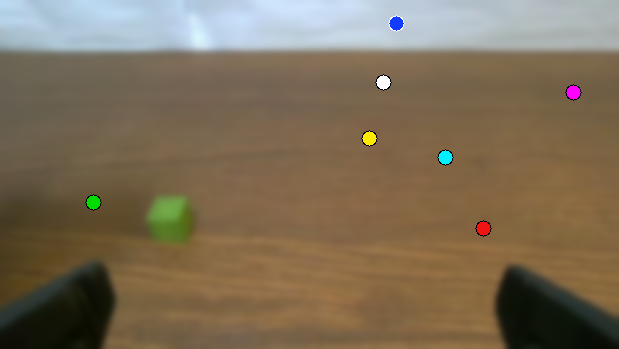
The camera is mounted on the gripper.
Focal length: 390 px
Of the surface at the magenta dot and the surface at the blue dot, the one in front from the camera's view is the surface at the magenta dot.
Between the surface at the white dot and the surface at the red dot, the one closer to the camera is the surface at the red dot.
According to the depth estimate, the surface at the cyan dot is 16.0 inches from the camera.
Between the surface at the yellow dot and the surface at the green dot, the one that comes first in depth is the surface at the green dot.
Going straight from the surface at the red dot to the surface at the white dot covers 10.7 inches.
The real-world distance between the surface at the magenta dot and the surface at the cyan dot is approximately 9.4 inches.
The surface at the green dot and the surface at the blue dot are 18.9 inches apart.
